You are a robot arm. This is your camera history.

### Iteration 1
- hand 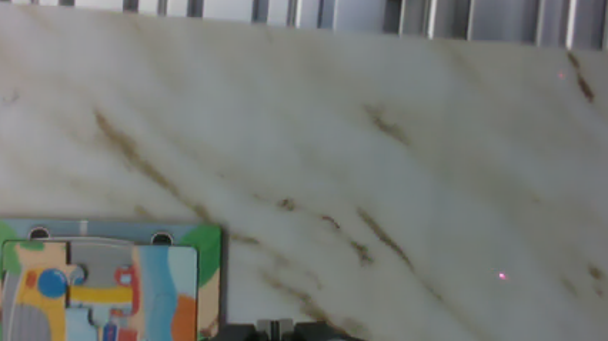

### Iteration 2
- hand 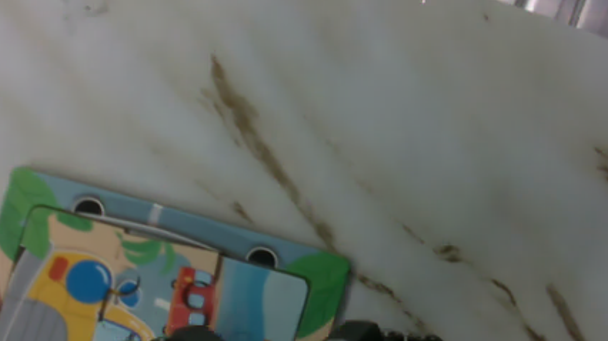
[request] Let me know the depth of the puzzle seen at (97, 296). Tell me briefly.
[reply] 270 mm from the camera.
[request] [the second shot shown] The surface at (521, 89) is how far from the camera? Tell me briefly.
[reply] It's roughly 275 mm from the lens.
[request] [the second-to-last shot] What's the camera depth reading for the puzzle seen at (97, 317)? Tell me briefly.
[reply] 397 mm from the camera.
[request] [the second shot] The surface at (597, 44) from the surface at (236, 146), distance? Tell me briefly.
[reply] About 158 mm.
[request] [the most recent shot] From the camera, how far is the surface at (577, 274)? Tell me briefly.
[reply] Looks like 278 mm.
